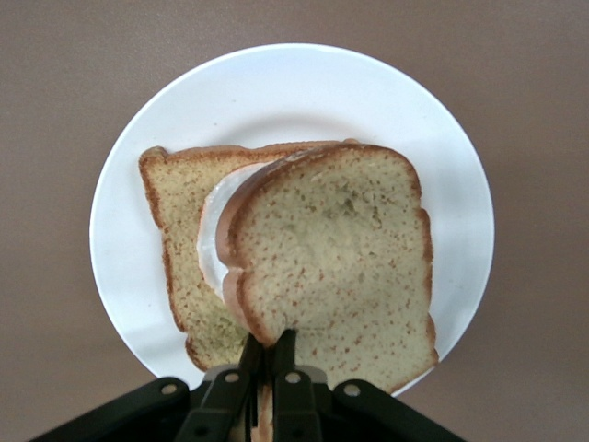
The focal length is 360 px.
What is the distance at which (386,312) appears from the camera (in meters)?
0.162

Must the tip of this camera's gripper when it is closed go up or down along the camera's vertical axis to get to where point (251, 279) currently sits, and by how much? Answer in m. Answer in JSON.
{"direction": "up", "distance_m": 0.038}

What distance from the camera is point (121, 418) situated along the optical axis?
0.318 ft

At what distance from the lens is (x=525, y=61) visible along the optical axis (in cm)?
20.8

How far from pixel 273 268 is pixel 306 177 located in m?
0.038

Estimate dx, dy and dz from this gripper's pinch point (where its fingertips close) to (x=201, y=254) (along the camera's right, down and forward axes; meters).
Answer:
(-0.038, -0.043, 0.018)

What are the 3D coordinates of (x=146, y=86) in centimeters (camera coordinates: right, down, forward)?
(-8.6, -7.8, 20.3)

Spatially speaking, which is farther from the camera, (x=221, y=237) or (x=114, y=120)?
(x=114, y=120)

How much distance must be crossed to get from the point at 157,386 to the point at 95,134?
0.529ft

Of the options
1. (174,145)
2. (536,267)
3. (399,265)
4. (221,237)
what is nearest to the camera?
(221,237)

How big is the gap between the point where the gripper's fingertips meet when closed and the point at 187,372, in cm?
7.4

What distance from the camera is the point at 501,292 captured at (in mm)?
247

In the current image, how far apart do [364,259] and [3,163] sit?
8.60 inches

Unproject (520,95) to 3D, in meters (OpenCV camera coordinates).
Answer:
(0.135, -0.077, 0.213)

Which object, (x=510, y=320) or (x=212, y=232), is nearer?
(x=212, y=232)

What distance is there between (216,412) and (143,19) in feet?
0.657

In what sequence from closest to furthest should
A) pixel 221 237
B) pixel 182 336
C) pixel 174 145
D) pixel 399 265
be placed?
pixel 221 237, pixel 399 265, pixel 174 145, pixel 182 336

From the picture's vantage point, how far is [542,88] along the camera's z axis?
0.697 ft

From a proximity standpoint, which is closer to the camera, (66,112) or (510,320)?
(66,112)

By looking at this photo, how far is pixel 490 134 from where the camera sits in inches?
8.61

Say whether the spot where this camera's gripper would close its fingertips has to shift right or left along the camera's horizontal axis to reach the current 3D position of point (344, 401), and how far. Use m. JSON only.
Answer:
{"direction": "right", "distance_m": 0.025}

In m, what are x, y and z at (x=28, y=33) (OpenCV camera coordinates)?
(-0.146, -0.103, 0.193)

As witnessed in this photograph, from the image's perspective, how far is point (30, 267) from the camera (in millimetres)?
227

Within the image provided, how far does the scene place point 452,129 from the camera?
18.3cm

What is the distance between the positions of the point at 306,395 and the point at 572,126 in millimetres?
231

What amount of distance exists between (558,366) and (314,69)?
0.909 ft

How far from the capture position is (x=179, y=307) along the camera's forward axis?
0.192m
